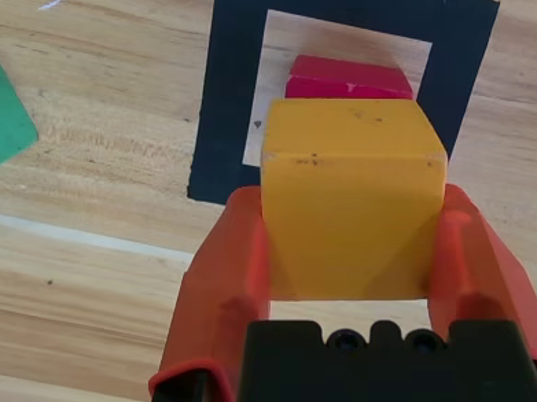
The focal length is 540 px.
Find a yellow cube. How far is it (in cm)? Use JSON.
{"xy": [353, 169], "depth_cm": 11.8}
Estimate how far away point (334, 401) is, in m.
0.070
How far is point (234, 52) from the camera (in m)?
0.205
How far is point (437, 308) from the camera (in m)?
0.121
